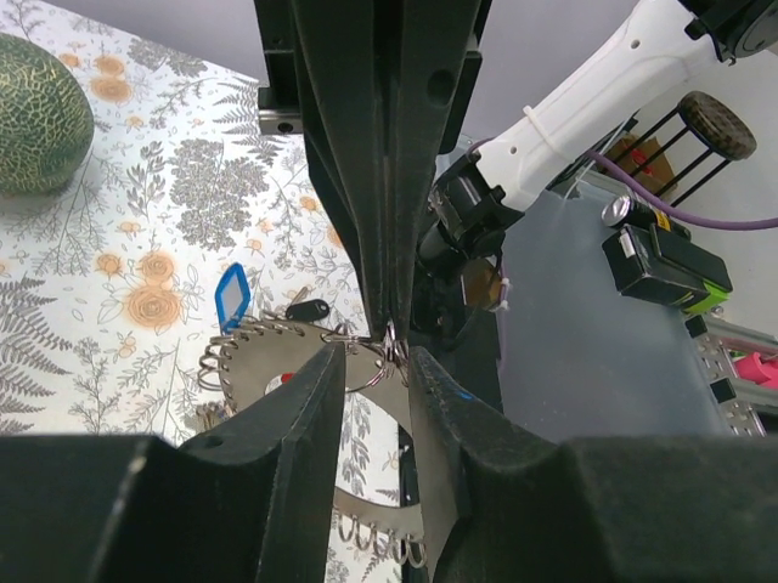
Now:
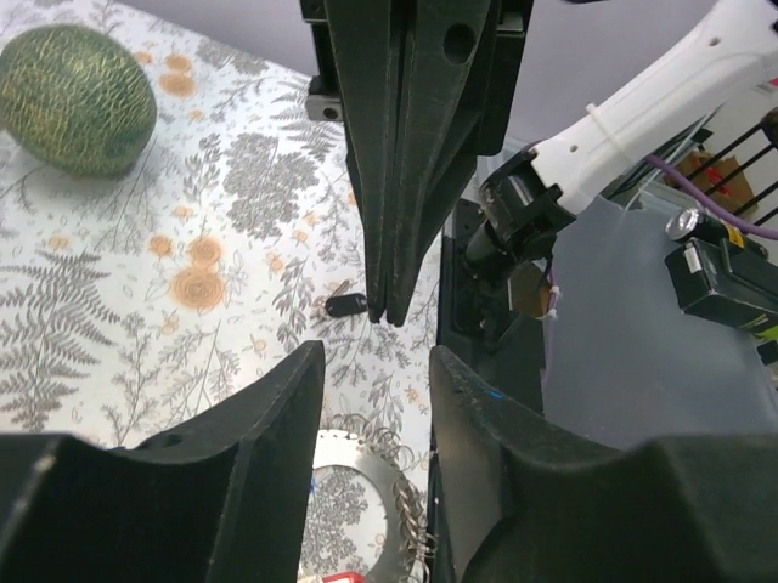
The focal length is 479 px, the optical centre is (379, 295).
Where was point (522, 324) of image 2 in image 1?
[477, 319]
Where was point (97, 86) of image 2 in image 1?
[28, 101]
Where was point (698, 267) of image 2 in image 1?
[632, 252]
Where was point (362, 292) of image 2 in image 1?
[322, 298]
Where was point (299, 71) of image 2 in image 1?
[239, 71]
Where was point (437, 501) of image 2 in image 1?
[408, 497]
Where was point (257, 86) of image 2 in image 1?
[196, 89]
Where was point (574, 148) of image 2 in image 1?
[514, 150]
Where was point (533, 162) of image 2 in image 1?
[477, 163]
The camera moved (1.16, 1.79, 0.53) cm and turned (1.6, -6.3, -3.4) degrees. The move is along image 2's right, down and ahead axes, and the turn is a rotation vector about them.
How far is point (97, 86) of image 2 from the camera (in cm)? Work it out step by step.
Same point in image 1: (28, 101)
Lens distortion: small
Without the rotation = (28, 101) rotated by (-1.6, 6.3, 3.4) degrees = (117, 112)
Disparity in y = 112 - 86 = 26 px
Pixels from centre = 112 - 295 = -183 px
Depth = (focal length * move down - pixels from centre * move ahead) / disparity = (479 * 1.79 - (-183) * 0.53) / 26 = (857.41 - (-96.99)) / 26 = 954.4 / 26 = 36.7 cm
